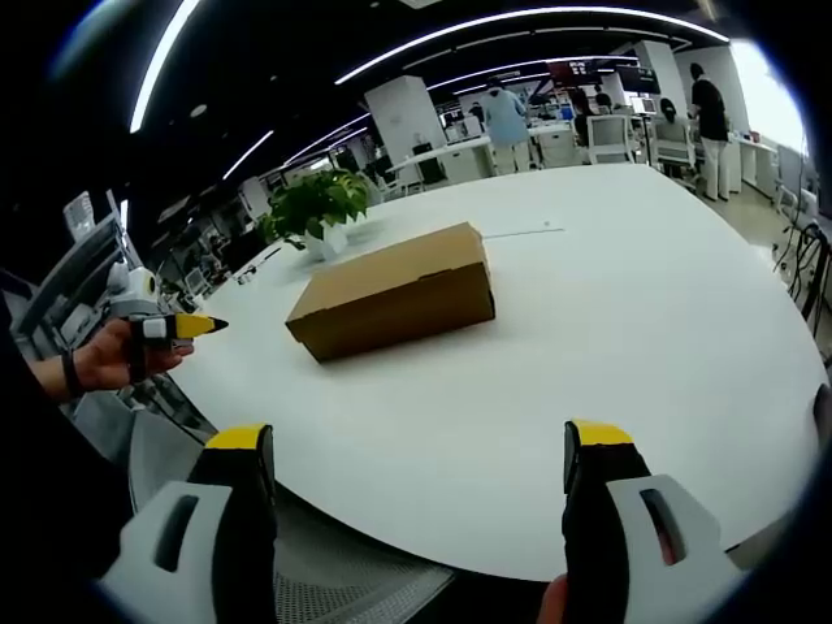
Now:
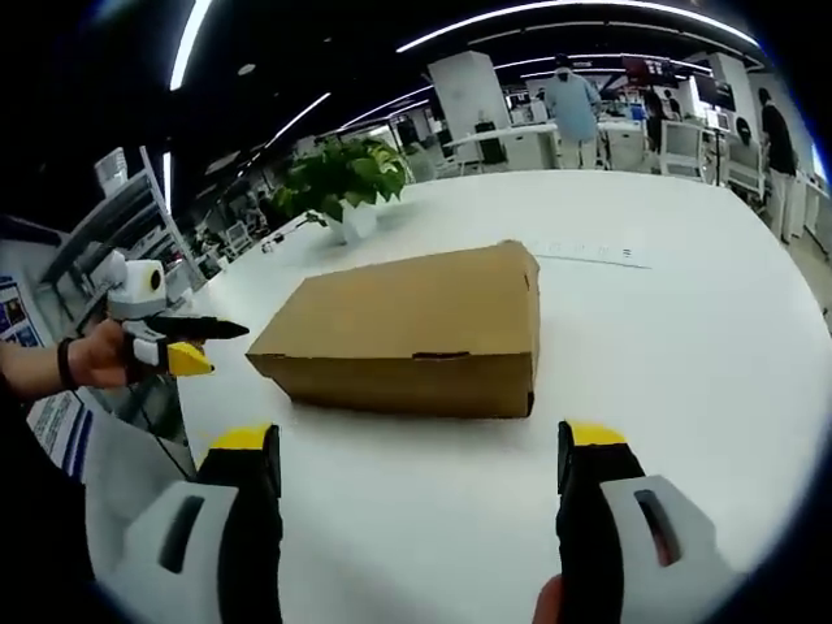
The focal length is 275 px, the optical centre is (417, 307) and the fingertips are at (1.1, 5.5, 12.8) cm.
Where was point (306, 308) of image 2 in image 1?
[325, 284]
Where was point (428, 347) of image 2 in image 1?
[425, 273]
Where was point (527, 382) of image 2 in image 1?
[487, 286]
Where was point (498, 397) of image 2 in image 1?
[469, 300]
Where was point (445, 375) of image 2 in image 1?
[431, 294]
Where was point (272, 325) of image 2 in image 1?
[302, 299]
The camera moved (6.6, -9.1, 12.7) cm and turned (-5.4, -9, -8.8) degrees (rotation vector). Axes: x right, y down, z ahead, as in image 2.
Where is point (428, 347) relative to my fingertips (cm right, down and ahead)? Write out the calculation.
Match in image 1: (425, 273)
Lens distortion: small
Without the rotation = (425, 273) rotated by (5.4, 9, 8.8) degrees = (477, 251)
Disparity in y = 251 - 347 = -96 px
Pixels from centre = 251 - 307 = -56 px
Depth = (focal length * move down - pixels from centre * move ahead) / disparity = (275 * (-9.1) - (-56) * 12.7) / (-96) = (-2502.5 - (-711.2)) / (-96) = -1791.3 / (-96) = 18.7 cm
Right of the camera = (x - centre x) * depth / focal length = (428 - 417) * 18.7 / 275 = 0.7 cm
Down from the camera = (y - centre y) * depth / focal length = (347 - 307) * 18.7 / 275 = 2.7 cm
From the fingertips = (right, down, depth) - fingertips = (0.7, 2.7, 18.7) - (1.1, 5.5, 12.8) = (-0.4, -2.8, 5.9) cm
If I closed now, would that point be between the fingertips? no
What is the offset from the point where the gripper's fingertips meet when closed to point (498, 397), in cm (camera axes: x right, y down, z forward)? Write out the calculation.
Match in image 1: (469, 300)
Lens distortion: small
Without the rotation = (469, 300) rotated by (5.4, 9, 8.8) degrees = (518, 285)
Disparity in y = 285 - 397 = -112 px
Pixels from centre = 285 - 307 = -22 px
Depth = (focal length * move down - pixels from centre * move ahead) / disparity = (275 * (-9.1) - (-22) * 12.7) / (-112) = (-2502.5 - (-279.4)) / (-112) = -2223.1 / (-112) = 19.8 cm
Right of the camera ~ 6.3 cm
Down from the camera ~ 6.9 cm
From the fingertips = (right, down, depth) - fingertips = (6.3, 6.9, 19.8) - (1.1, 5.5, 12.8) = (5.2, 1.4, 7.0) cm
If I closed now, would that point be between the fingertips? no
